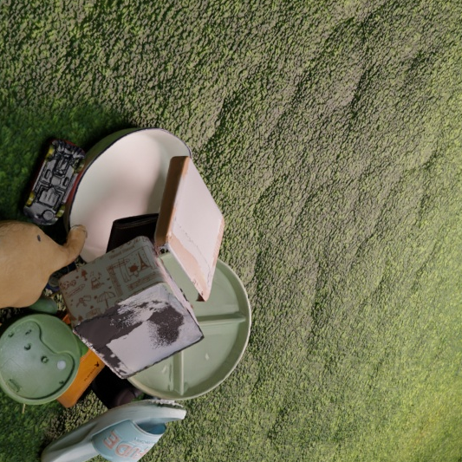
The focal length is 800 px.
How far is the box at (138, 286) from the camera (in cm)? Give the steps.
Endpoints: (218, 209), (89, 348)
Actual size: about 24.2 cm
Apparent size = sqrt((218 - 89)^2 + (348 - 209)^2) = 190 px
Distance from the camera = focal length * actual size / apparent size = 800 * 24.2 / 190 = 101.9 cm
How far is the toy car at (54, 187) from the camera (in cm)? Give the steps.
Endpoints: (70, 142), (37, 224)
Actual size: about 10.7 cm
Apparent size = sqrt((70 - 37)^2 + (224 - 142)^2) = 88 px
Distance from the camera = focal length * actual size / apparent size = 800 * 10.7 / 88 = 97.3 cm
